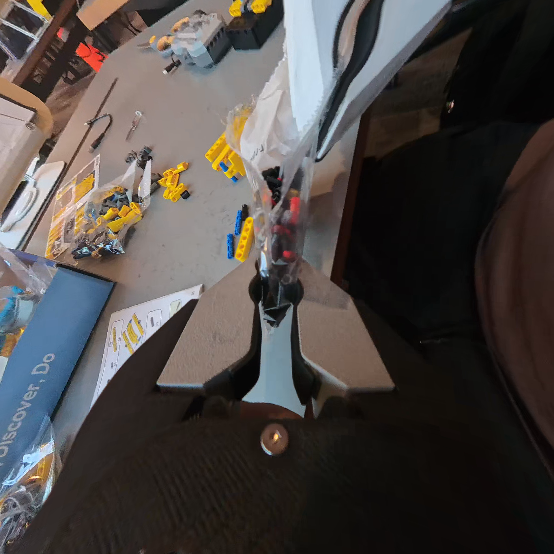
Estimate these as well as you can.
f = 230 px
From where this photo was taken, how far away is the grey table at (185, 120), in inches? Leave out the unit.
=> 13.1
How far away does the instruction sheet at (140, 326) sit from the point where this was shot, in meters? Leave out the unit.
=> 0.227
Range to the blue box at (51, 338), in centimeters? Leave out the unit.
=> 22.6
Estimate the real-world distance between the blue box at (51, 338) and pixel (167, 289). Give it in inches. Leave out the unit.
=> 4.8
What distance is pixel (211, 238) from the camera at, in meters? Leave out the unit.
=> 0.228
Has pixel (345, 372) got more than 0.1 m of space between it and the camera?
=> nope
